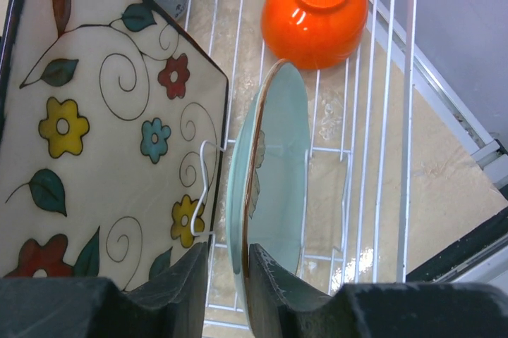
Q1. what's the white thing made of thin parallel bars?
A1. a wire dish rack

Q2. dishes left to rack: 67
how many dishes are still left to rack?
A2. 67 dishes

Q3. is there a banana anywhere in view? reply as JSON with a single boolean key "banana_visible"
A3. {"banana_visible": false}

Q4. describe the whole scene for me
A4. A white wire dish rack holds a cream square plate with painted flowers and swirls, and pale blue-green dishware standing on edge. A shiny orange bowl sits near the top of the view. Dark gripper fingers reach in from the bottom, around the edge of the pale blue-green dishware.

Q5. Is the gripper more to the left than the patterned square plate seen at (x=89, y=141) is?
A5. No.

Q6. What is the depth value of the patterned square plate seen at (x=89, y=141), in meters?
A6. 0.19

Q7. Compute the lateral displacement of the orange bowl seen at (x=312, y=29) from the center of the fingertips. Use meters. Positive means right.
A7. +0.08

